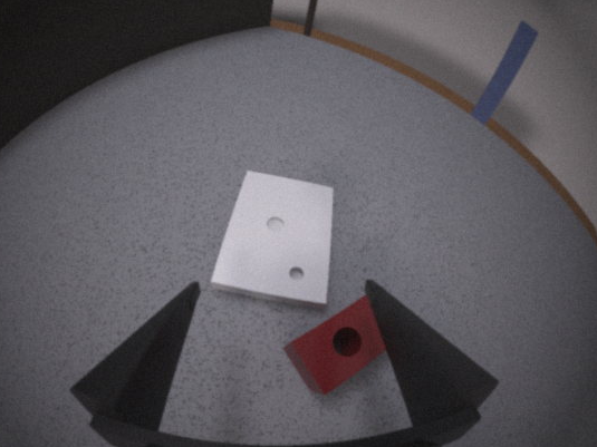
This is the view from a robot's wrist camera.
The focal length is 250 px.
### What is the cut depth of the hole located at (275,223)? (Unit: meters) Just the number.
0.004

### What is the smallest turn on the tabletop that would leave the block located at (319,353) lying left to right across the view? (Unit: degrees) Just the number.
32

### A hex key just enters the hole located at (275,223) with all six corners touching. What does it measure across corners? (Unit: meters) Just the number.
0.015

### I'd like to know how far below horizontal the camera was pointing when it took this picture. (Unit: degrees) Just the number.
54

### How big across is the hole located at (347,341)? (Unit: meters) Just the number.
0.019

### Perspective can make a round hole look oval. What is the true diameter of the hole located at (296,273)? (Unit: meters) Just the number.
0.011

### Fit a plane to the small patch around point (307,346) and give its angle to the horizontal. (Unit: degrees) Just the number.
0

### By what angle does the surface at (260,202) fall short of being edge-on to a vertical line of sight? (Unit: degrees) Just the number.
90

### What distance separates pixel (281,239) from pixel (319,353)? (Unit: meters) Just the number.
0.097

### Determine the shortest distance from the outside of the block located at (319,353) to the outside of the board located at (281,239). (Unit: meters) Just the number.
0.011

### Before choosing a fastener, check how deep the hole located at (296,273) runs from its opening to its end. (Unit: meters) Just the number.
0.008

